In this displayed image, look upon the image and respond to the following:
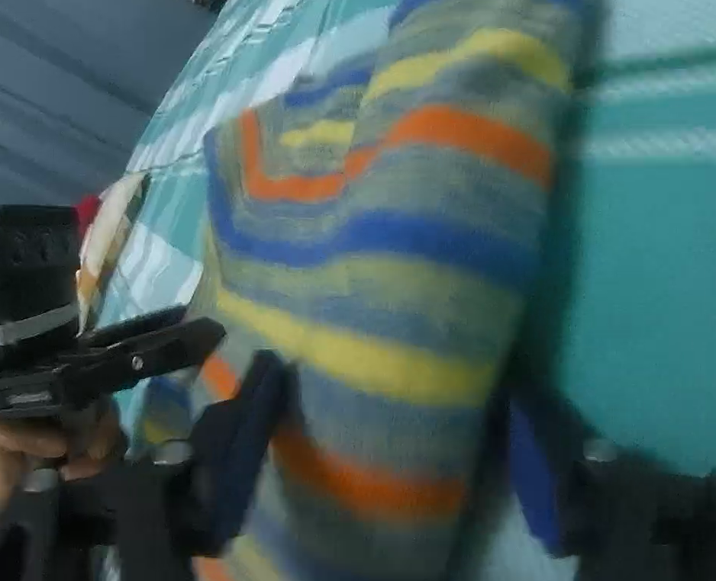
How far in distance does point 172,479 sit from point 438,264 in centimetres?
6.0

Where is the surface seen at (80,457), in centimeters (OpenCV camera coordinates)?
(-15.8, 9.9, 22.4)

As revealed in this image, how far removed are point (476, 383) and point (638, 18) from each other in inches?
3.59

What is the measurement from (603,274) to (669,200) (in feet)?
0.065

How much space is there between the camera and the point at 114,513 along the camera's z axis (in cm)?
6.2

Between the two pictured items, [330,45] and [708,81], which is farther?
[330,45]

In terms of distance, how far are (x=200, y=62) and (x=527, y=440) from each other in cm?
98.5

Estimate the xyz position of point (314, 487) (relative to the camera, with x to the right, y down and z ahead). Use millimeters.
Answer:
(-10, 43, 96)

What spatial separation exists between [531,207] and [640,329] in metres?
0.032

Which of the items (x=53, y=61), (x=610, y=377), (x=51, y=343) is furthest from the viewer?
(x=53, y=61)

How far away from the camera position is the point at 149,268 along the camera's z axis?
0.413 metres

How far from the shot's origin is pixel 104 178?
168.4cm

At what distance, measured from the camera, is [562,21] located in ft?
0.299

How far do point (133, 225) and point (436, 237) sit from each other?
62.9 cm

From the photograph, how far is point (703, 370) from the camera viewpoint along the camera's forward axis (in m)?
0.062

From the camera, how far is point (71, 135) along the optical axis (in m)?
1.565

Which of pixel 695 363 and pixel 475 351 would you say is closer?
pixel 695 363

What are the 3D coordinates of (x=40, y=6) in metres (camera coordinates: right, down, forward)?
(-1.325, -1.098, 1.329)

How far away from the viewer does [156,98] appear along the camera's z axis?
1.729 m

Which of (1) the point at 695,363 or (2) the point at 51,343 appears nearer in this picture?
(1) the point at 695,363

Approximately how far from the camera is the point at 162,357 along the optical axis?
19.0cm

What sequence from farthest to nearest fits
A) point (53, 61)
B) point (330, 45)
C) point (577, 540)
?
point (53, 61) > point (330, 45) > point (577, 540)

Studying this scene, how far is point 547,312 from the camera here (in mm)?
93
